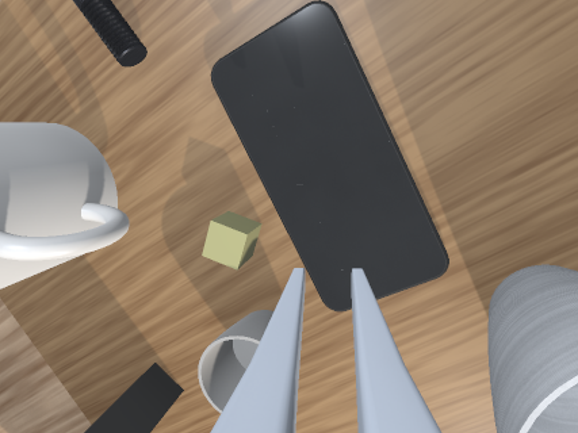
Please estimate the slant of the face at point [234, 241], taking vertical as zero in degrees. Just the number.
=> 90
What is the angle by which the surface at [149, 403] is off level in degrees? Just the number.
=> 90
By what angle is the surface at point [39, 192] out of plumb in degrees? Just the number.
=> 0
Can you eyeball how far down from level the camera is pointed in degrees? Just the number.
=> 68
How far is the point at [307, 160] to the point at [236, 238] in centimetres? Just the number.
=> 5.5
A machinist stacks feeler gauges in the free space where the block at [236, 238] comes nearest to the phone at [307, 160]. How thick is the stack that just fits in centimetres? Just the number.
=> 1.4
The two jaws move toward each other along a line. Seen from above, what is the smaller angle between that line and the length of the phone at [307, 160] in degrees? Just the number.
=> 63
